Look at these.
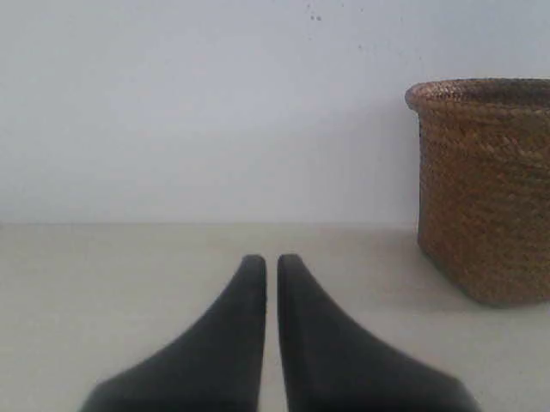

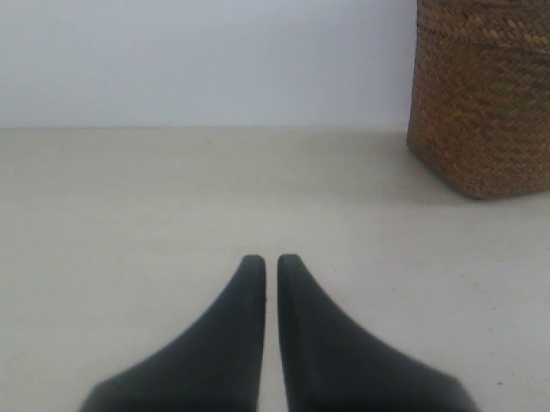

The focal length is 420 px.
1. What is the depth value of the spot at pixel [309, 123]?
About 68.1 cm
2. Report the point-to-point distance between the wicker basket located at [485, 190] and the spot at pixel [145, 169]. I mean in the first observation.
About 48.5 cm
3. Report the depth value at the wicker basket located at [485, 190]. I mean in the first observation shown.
About 45.2 cm
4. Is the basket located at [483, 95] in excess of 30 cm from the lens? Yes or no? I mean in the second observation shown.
Yes
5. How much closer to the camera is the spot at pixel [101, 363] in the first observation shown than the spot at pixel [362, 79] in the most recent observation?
23.6 cm
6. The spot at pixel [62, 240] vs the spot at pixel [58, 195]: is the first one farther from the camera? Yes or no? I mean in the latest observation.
No
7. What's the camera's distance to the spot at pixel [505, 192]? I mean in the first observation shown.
About 44.0 cm
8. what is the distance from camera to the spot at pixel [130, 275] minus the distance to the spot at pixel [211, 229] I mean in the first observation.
About -13.3 cm
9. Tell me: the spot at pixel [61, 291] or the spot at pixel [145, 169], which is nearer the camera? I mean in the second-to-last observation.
The spot at pixel [61, 291]
